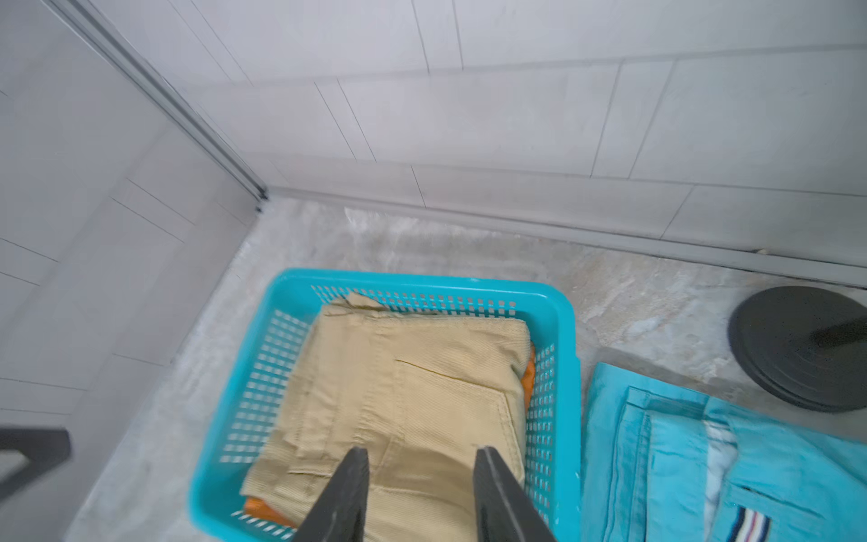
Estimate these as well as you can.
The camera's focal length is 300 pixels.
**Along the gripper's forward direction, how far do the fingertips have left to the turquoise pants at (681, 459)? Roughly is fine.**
Around 105 millimetres

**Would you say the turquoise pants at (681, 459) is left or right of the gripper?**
Right

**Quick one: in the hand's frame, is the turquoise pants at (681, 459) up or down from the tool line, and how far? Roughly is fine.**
Down: 154 millimetres

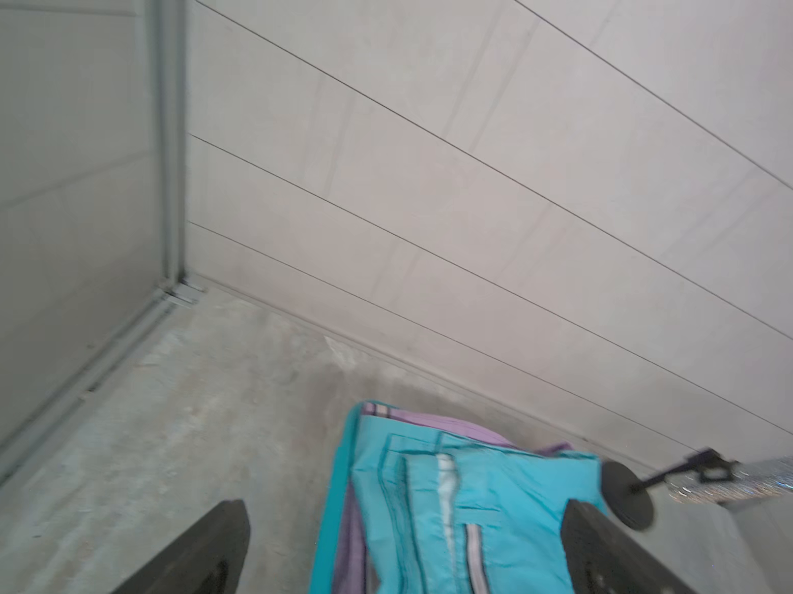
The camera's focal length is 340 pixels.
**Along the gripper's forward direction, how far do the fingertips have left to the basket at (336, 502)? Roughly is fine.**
Around 128 millimetres

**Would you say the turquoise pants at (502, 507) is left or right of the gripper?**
Right

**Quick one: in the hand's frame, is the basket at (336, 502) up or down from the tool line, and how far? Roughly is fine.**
Down: 182 millimetres

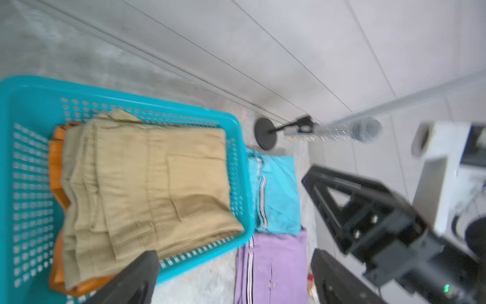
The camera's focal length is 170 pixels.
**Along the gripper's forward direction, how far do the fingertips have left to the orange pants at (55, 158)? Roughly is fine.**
Around 151 millimetres

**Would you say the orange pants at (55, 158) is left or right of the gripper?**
Left

